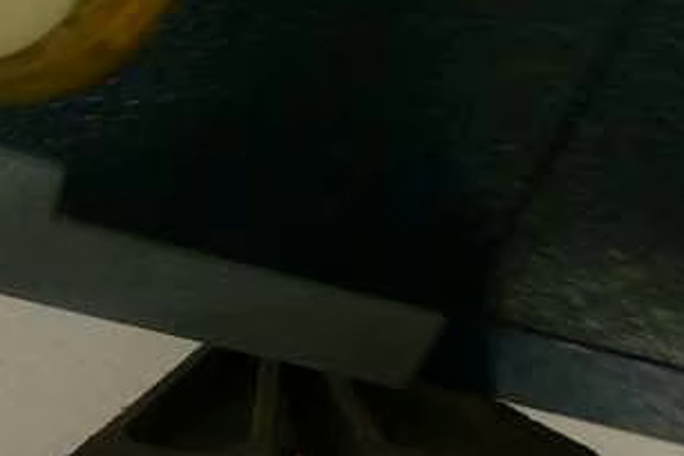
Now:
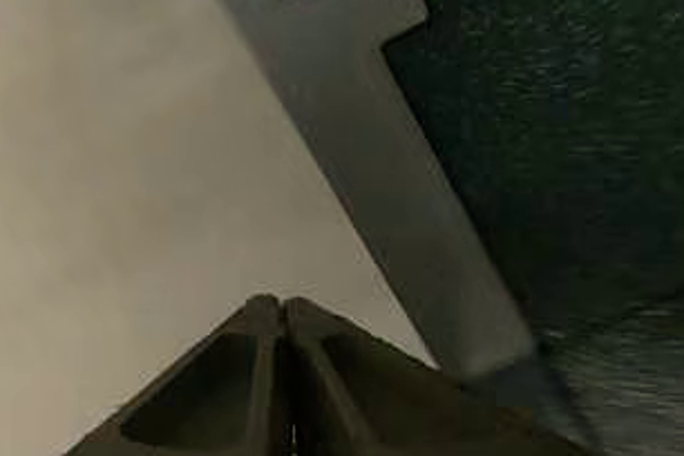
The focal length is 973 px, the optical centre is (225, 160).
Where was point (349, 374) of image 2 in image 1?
on the gripper
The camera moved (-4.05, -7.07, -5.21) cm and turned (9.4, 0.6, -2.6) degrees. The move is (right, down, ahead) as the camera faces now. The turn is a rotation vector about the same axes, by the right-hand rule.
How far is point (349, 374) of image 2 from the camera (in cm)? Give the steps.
In image 1: it moves with the camera, so can't triangulate
Depth ≈ 10.7 cm
